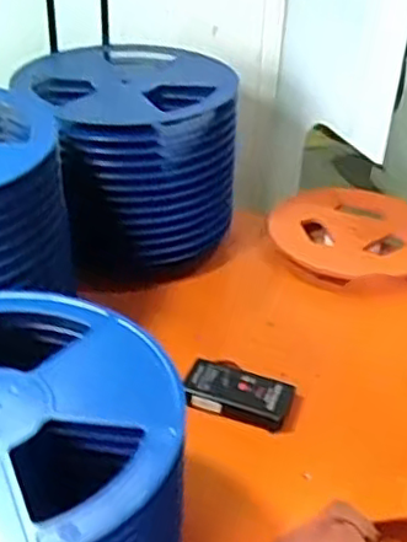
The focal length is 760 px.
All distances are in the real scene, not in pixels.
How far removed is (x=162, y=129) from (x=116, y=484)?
55.8 centimetres

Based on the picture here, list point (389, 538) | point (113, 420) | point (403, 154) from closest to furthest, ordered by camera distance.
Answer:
point (113, 420), point (389, 538), point (403, 154)

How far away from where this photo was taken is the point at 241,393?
2.956 ft

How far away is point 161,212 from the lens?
104.9cm

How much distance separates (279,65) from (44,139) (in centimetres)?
61.1

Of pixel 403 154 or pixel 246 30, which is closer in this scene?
pixel 246 30

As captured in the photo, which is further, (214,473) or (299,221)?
(299,221)

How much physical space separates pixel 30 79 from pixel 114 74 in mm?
120

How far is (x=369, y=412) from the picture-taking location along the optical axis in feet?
2.992

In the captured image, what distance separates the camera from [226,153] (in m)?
1.095

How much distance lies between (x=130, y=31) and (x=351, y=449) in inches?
31.06

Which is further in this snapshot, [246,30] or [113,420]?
[246,30]

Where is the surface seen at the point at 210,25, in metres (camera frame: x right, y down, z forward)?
(0.012, -0.399, 1.292)

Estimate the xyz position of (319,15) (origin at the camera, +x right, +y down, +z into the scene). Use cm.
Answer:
(18.1, -39.8, 124.4)

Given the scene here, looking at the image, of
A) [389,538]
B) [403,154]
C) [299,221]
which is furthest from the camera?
[403,154]

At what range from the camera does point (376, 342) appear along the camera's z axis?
1.010 metres

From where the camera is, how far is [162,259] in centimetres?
109.3

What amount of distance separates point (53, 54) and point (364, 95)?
48.2 centimetres

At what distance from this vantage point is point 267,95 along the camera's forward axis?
54.13 inches

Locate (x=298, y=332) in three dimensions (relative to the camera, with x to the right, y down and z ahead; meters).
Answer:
(0.130, 0.085, 1.040)

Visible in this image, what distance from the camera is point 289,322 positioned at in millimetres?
1057

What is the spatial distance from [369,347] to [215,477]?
1.027 feet

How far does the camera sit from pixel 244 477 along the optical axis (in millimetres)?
816
